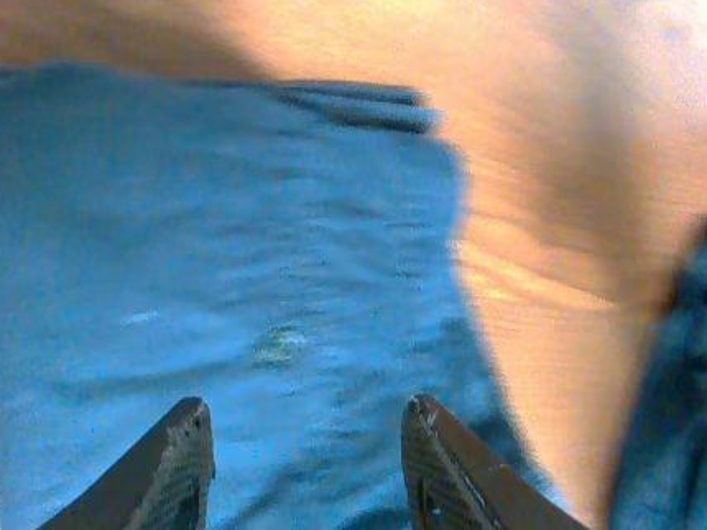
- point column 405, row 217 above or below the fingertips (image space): above
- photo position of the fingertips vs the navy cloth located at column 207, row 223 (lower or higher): lower
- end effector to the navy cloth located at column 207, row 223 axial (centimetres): 15.8
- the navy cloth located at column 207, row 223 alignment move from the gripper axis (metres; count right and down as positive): (-0.047, 0.034)
